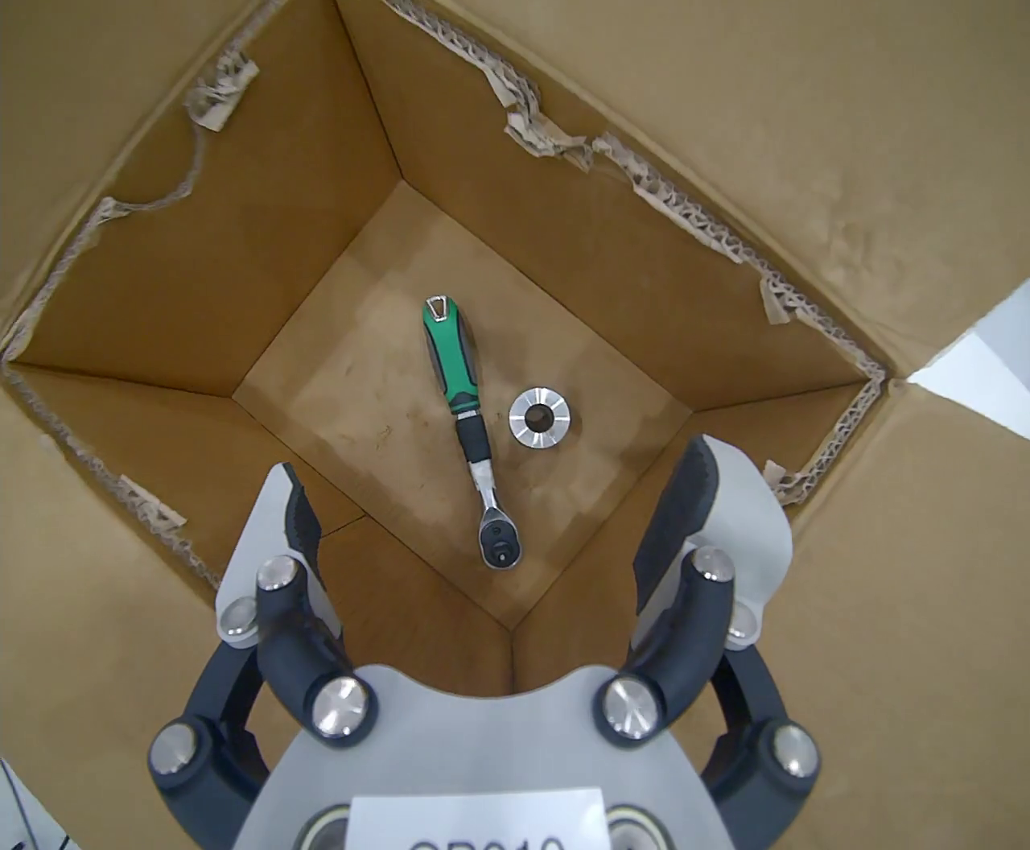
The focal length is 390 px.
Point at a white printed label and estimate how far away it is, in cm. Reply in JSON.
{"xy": [534, 819], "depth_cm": 4.8}
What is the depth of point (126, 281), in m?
0.178
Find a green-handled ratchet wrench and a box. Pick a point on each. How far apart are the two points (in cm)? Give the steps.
Green-handled ratchet wrench: pixel (441, 319), depth ~ 27.6 cm
Box: pixel (695, 249), depth ~ 15.5 cm
Offset in the image plane ~ 12.4 cm
Depth offset = 27.6 - 15.5 = 12.1 cm
Total distance = sqrt(offset in the image plane**2 + depth offset**2) = sqrt(12.4**2 + 12.1**2) = 17.3 cm
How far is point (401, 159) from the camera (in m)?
0.267
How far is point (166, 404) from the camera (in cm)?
22.6
